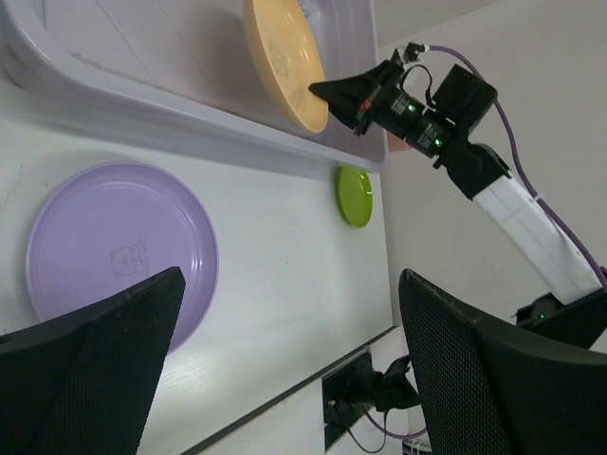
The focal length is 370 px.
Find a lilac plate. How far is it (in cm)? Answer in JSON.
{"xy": [123, 222], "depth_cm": 37.5}
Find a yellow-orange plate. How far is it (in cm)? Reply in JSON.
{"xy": [279, 33], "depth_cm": 47.5}
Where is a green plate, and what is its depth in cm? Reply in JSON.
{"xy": [353, 184], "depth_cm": 80.6}
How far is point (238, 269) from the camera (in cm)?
50.4
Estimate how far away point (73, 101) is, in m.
0.343
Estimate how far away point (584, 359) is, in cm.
6.0
